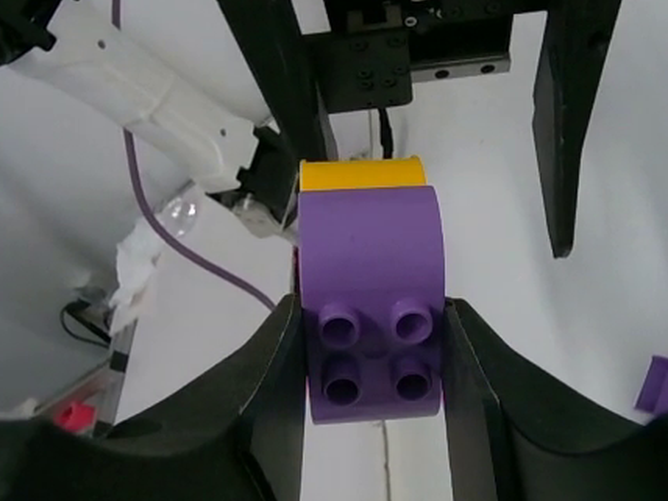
Query: the move from the purple lego at pixel (372, 241) to the yellow curved lego at pixel (369, 174) in camera left/right, up/down, forward/back?
Result: Left: 1 mm, up: 16 mm, forward: 23 mm
Query: if the fingers only open to 67 mm, is the purple lego at pixel (372, 241) narrow enough for them?
Result: Yes
